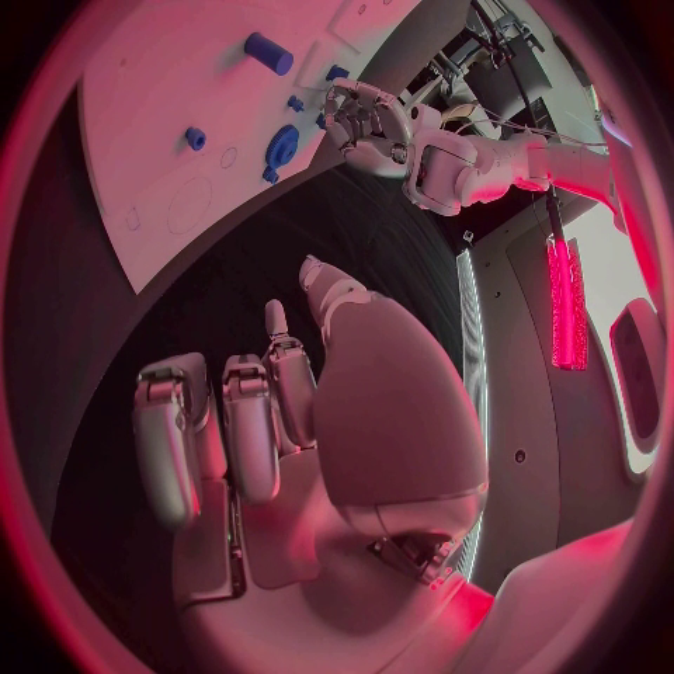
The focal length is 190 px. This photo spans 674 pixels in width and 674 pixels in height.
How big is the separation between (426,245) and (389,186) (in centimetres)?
59.6

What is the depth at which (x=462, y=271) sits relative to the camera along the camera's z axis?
2.230 meters

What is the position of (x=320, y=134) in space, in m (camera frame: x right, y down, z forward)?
(-0.022, -0.324, 0.294)

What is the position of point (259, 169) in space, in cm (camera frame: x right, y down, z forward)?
(-11.0, -20.2, 23.0)

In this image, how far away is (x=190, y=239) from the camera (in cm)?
19.7

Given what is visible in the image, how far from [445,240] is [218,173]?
3.105 meters

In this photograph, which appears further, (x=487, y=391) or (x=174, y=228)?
(x=487, y=391)

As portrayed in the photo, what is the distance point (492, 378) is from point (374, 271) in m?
1.264

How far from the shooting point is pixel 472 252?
225.4 cm

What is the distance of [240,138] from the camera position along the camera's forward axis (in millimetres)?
153

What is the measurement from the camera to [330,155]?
44.5 cm

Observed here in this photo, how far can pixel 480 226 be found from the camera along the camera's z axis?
6.986 feet

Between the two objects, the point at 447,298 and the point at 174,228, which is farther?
the point at 447,298

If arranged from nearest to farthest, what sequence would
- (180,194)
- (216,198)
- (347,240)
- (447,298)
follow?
(180,194), (216,198), (347,240), (447,298)

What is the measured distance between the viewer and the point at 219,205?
0.210 metres

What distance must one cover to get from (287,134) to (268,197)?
162 mm

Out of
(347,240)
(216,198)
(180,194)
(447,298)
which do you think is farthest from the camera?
(447,298)

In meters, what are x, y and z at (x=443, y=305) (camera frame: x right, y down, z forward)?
(0.989, -0.226, 1.511)

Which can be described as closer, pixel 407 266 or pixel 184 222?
pixel 184 222

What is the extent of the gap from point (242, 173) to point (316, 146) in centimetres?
20.6

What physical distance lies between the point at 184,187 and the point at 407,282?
1.241 metres

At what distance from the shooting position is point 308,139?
27.7cm

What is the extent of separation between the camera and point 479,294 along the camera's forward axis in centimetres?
178.5
